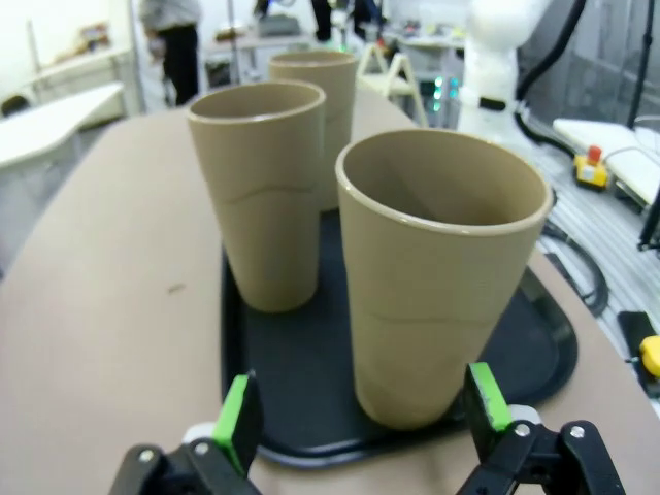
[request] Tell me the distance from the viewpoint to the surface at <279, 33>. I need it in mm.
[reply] 1807mm
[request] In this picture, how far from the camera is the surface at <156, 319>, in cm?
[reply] 28.8cm
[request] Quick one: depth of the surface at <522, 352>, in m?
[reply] 0.252m
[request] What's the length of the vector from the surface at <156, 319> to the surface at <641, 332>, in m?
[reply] 0.611m
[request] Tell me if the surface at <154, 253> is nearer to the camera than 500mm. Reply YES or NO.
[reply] YES
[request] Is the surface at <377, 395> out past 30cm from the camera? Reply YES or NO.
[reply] NO
